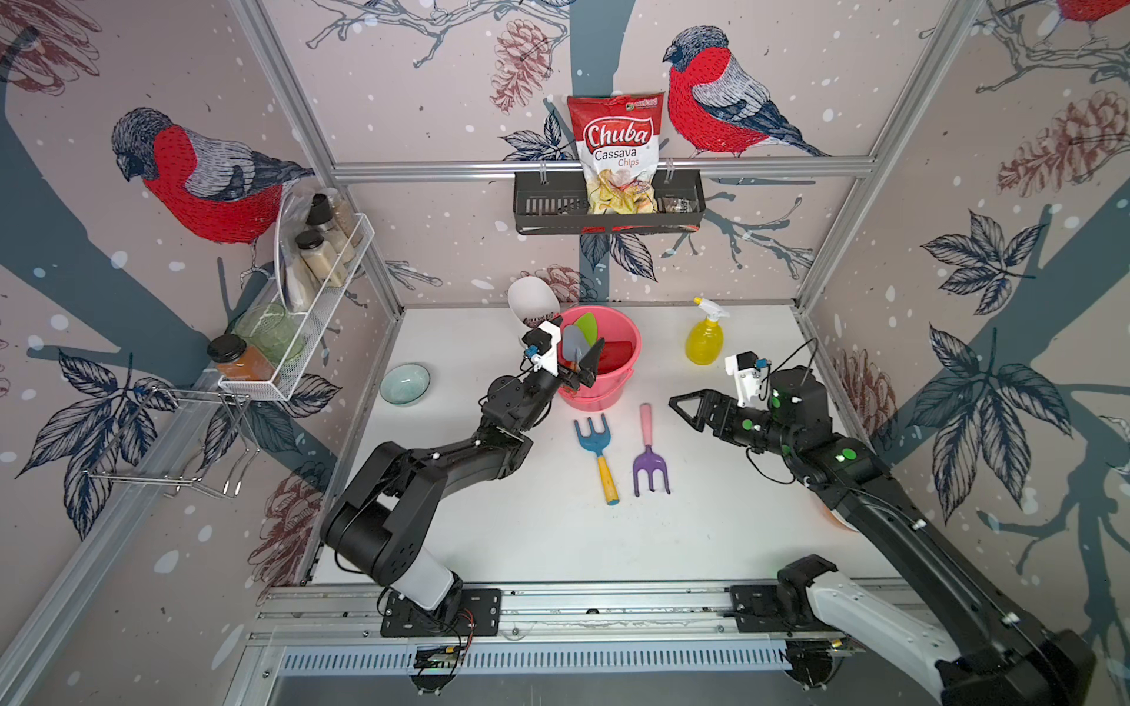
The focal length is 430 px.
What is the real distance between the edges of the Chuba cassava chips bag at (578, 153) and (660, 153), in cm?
16.1
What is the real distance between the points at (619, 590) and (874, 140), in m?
1.07
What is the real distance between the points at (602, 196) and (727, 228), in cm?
41.8
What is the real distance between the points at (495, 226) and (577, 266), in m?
0.25
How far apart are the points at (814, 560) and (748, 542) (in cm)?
16.7
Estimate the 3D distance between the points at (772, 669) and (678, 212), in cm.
85.0
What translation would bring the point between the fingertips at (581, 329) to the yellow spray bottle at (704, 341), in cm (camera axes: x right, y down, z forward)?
32.2, 2.4, 33.5
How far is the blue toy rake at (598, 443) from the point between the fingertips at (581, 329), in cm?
29.4
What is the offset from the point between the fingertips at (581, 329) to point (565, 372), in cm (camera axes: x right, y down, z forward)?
-2.7, 7.4, -6.1
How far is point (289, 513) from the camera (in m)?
0.83
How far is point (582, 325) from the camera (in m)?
0.99
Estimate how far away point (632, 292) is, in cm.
126.0
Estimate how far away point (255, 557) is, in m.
0.75
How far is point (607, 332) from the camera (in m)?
1.00
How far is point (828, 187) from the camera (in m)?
1.03
